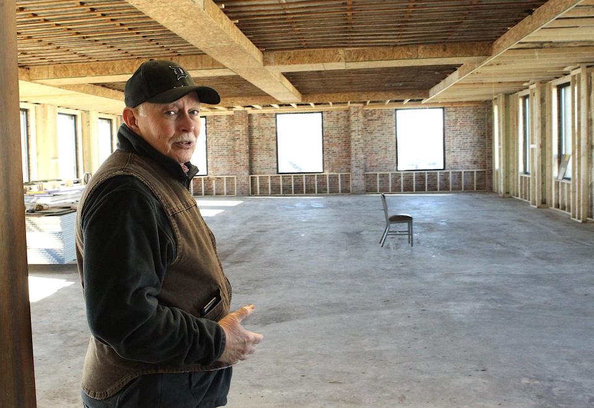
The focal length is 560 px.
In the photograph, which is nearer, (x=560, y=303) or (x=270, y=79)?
(x=560, y=303)

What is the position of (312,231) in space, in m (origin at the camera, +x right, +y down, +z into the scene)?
(0.31, 0.55, 11.36)

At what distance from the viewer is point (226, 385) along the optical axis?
1722mm

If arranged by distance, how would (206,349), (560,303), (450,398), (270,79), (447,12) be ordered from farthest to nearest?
(270,79) → (447,12) → (560,303) → (450,398) → (206,349)

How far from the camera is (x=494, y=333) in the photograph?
4.80 metres

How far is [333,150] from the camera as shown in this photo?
70.0ft

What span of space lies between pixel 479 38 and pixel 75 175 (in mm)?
13726

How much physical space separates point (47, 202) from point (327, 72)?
6531 millimetres

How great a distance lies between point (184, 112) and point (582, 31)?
307 inches

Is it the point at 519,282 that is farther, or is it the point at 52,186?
the point at 52,186

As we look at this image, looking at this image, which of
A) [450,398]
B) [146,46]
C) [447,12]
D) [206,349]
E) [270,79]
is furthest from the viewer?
[270,79]

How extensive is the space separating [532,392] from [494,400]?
1.00 ft

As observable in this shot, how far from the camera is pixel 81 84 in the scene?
13188mm

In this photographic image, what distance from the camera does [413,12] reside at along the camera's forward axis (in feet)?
23.4

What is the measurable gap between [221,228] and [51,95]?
213 inches

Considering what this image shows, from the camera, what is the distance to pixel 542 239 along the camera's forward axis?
945 centimetres

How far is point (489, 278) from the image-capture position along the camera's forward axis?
682cm

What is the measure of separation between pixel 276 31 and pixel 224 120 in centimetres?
1395

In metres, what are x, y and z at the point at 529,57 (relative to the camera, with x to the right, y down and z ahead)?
(3.99, -2.52, 9.59)

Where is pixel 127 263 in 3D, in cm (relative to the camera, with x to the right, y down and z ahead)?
(-40, 14, 131)

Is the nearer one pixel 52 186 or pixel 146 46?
pixel 146 46

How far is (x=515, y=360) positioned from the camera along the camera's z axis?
4.16 m

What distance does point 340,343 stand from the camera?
4.69 m
